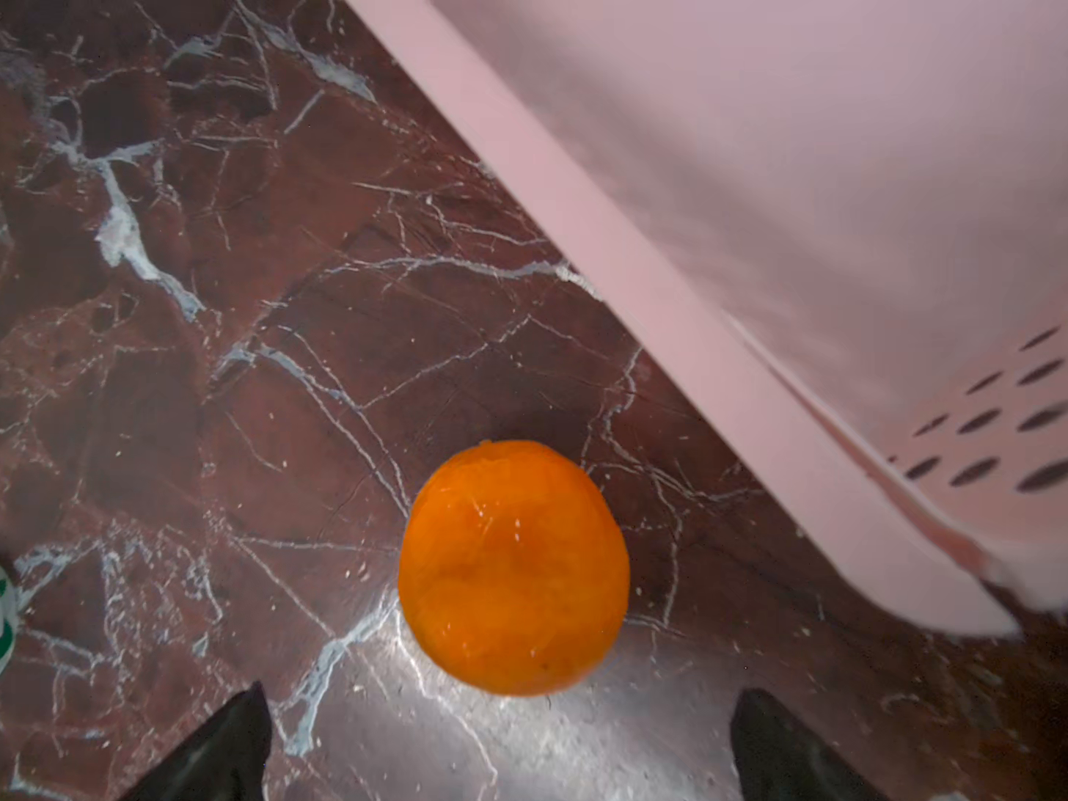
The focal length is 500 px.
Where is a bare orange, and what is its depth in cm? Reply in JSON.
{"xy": [515, 569], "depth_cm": 12.2}
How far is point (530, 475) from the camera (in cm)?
12.7
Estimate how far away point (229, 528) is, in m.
0.19
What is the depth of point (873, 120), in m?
0.15
